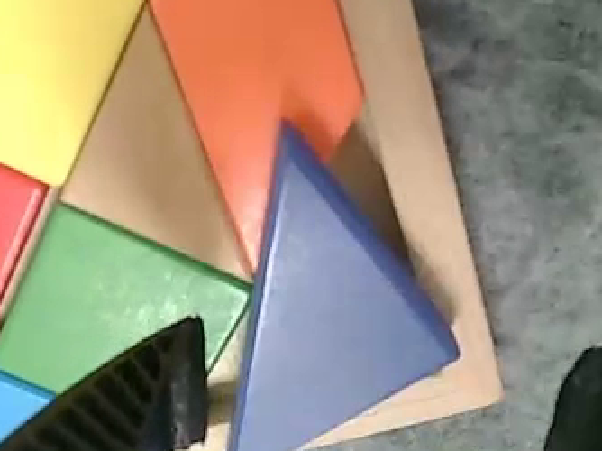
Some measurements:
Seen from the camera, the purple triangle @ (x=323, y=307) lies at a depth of 130 mm.
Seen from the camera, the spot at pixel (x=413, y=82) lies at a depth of 121 mm.
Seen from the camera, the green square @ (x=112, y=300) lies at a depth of 139 mm.
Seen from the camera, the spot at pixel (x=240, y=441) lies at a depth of 142 mm.
